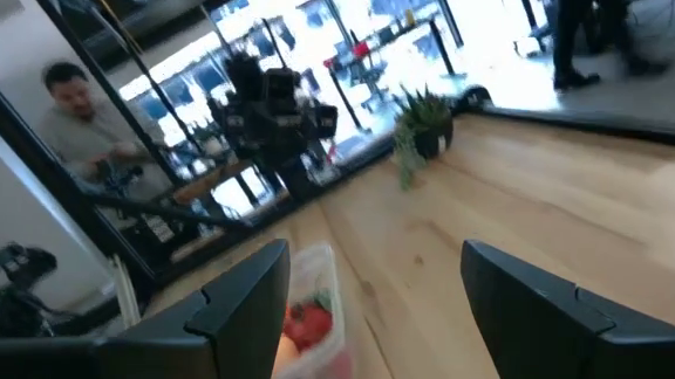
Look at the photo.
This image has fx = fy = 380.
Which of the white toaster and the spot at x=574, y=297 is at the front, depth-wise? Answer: No white toaster in view, so I can't say.
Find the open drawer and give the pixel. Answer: No open drawer in view, so I can't say.
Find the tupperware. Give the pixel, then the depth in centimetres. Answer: x=315, y=297, 39 centimetres
